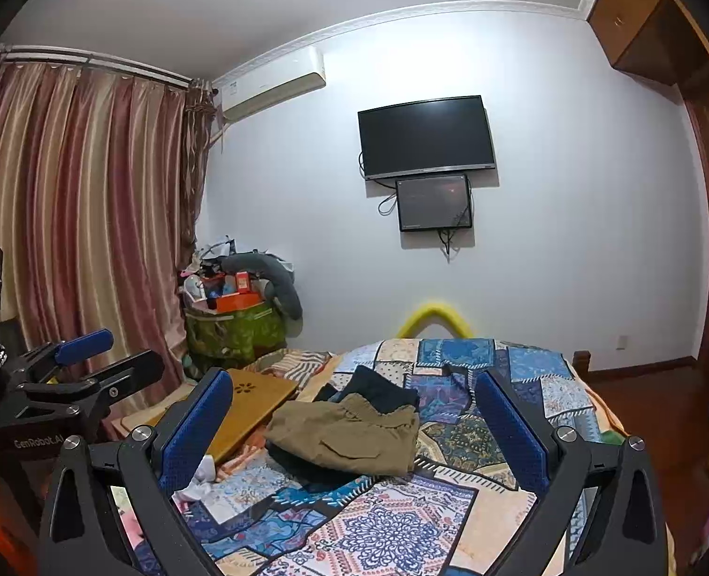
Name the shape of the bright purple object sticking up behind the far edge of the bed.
It's a curved arch, but yellow, not purple.
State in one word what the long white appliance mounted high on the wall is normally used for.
Cooling
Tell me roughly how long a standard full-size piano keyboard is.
About 1.2 metres
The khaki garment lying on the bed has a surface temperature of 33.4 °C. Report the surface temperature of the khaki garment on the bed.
The khaki garment's surface temperature is 33.4 °C.
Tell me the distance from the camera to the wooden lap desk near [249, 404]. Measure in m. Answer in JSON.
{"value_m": 0.8}
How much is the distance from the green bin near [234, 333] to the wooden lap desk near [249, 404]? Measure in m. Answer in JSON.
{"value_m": 0.9}
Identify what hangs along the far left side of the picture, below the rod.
Striped curtains
